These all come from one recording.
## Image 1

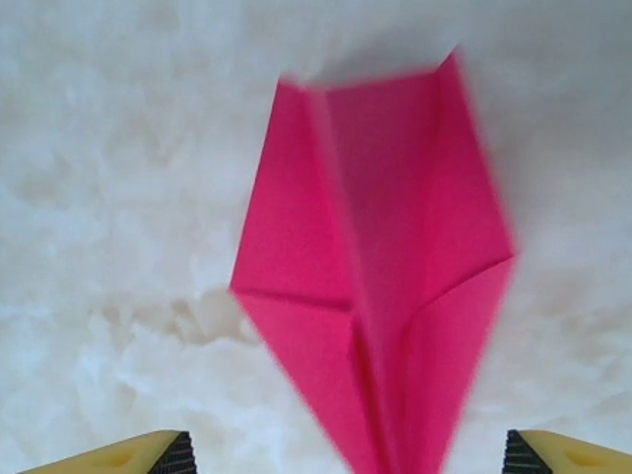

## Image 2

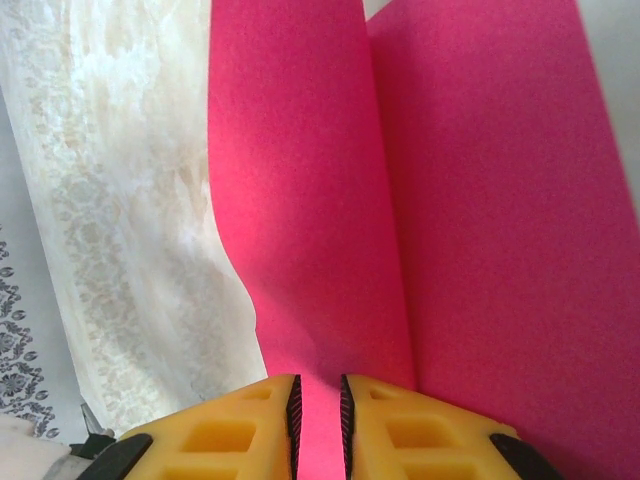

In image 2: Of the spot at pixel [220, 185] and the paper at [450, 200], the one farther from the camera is the spot at pixel [220, 185].
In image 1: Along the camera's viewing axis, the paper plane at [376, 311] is 22.3 cm out.
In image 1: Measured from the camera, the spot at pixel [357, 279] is 22.6 cm away.
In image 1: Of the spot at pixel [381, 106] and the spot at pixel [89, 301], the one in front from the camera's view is the spot at pixel [381, 106].
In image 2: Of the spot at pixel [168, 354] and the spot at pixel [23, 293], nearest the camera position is the spot at pixel [168, 354].
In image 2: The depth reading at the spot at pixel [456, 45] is 6.5 cm.
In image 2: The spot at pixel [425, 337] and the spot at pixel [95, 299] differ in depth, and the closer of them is the spot at pixel [425, 337].
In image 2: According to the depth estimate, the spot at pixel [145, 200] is 17.5 cm from the camera.
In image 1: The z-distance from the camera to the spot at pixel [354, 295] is 23.0 cm.
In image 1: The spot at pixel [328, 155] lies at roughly 23.6 cm from the camera.
